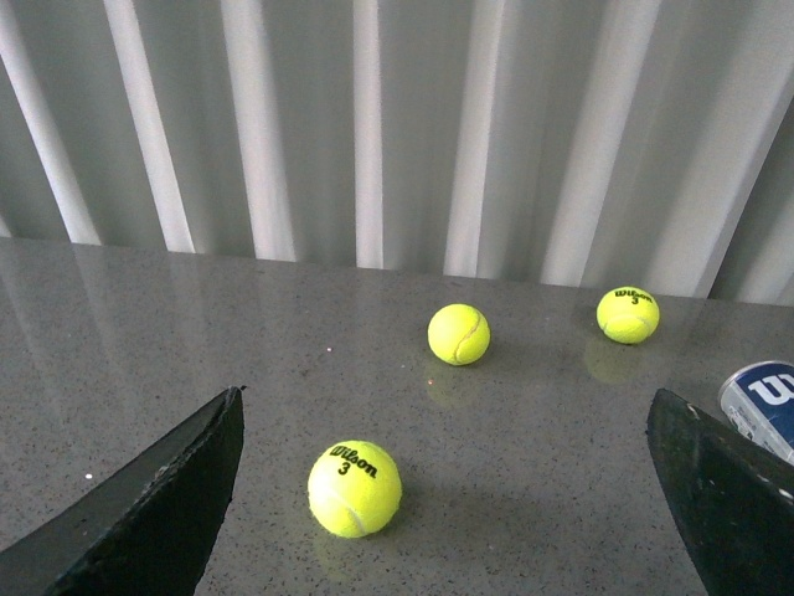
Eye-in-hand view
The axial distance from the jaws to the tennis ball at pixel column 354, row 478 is 6.3 inches.
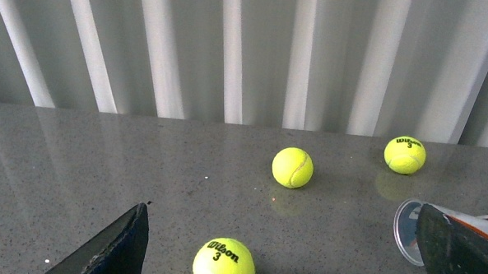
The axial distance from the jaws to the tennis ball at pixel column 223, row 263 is 6.2 inches.
